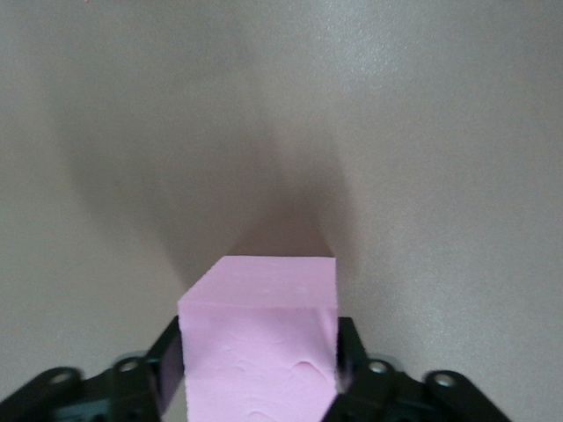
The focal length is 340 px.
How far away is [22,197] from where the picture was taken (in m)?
0.200

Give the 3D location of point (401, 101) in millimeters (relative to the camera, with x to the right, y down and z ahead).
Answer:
(56, -54, 162)

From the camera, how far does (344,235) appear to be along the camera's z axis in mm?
179

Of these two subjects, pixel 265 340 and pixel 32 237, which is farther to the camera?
pixel 32 237

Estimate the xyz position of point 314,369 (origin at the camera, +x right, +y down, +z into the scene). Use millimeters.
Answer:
(11, 58, 128)

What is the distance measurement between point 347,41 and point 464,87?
59mm

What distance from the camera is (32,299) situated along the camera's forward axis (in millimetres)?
211

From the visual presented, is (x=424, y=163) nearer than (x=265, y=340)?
No

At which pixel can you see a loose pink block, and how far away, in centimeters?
(261, 344), 12.8 centimeters

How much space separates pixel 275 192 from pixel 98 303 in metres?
0.130

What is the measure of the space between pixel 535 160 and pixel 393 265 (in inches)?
3.28

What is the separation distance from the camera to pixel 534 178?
163mm

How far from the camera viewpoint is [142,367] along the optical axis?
112 mm

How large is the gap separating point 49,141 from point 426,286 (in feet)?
0.729

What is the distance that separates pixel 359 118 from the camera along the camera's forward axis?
0.166m

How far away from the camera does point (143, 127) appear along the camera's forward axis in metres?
0.182

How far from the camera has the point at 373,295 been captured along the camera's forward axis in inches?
7.19
